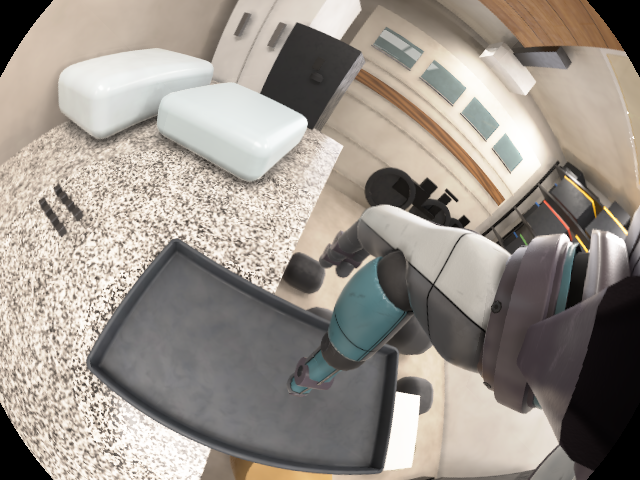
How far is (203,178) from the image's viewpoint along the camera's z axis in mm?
536

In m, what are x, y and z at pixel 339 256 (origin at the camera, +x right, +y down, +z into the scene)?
(0.020, 0.017, 0.216)

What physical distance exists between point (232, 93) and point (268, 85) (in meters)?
0.53

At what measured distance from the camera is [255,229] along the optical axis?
52.6 centimetres

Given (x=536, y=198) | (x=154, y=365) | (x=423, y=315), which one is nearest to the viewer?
(x=423, y=315)

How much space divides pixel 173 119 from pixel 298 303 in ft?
4.35

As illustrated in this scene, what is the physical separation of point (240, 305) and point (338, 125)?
229.9 centimetres

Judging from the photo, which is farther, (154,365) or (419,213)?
(419,213)

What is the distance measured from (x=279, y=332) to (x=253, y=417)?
172mm

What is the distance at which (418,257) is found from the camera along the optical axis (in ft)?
0.27

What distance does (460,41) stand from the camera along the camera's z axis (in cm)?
121.7

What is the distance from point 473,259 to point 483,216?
3.21 metres

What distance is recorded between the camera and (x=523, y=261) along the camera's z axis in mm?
44

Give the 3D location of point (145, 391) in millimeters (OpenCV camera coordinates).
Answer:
(-270, 235, 197)

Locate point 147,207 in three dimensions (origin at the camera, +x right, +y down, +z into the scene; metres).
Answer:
(-0.407, -0.077, 0.393)

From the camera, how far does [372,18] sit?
1.28m

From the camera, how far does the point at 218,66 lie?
100.8cm

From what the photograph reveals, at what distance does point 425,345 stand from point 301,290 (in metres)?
1.04

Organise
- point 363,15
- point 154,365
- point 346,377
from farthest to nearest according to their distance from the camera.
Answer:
point 363,15, point 346,377, point 154,365

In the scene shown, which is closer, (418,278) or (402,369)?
(418,278)

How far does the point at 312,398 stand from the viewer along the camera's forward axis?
32.4 centimetres

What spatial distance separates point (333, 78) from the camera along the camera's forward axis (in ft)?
3.06

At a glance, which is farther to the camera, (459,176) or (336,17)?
(459,176)
